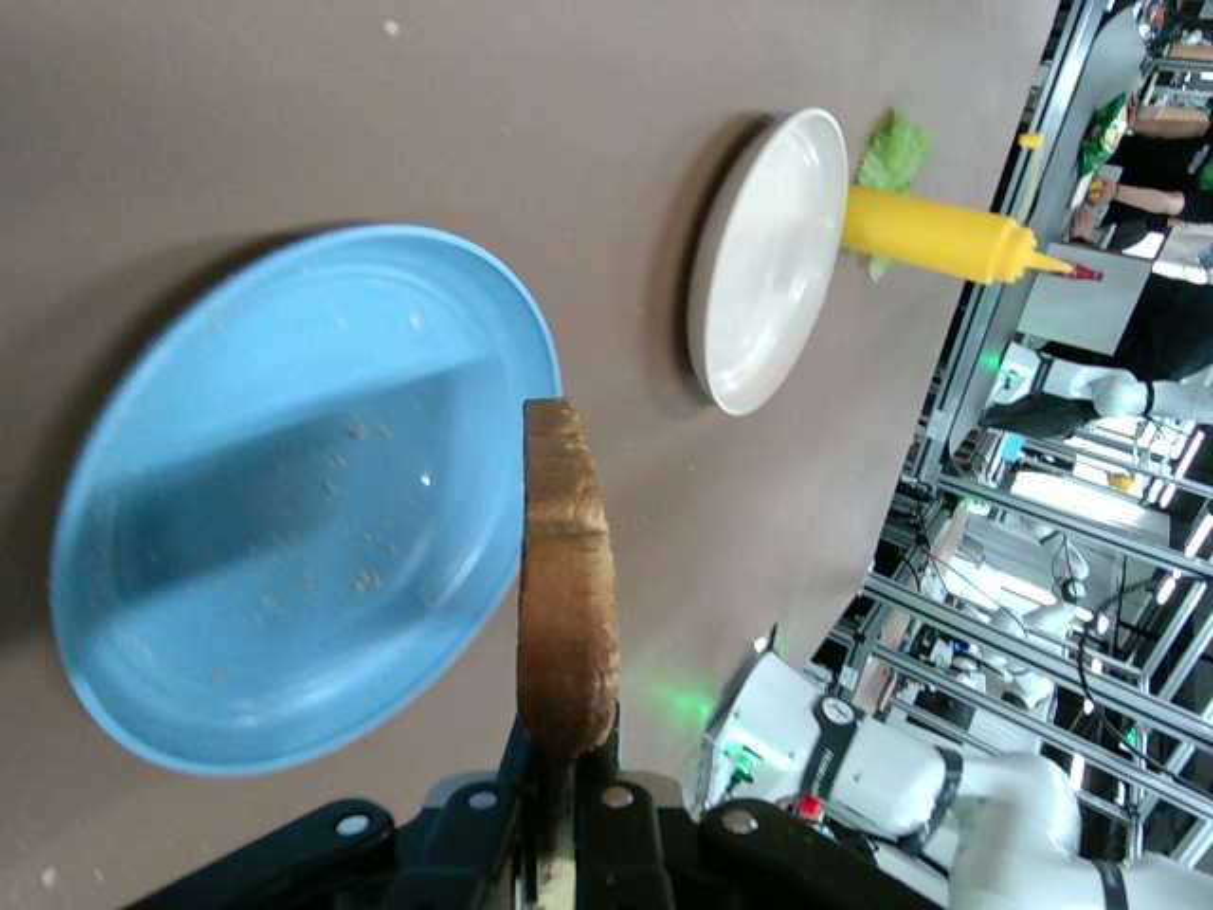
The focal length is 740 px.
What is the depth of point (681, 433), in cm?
53.0
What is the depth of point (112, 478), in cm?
19.8
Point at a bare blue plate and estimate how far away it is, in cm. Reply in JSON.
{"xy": [247, 550], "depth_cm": 24.9}
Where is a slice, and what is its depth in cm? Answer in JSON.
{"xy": [565, 569], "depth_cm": 12.5}
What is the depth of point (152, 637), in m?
0.226
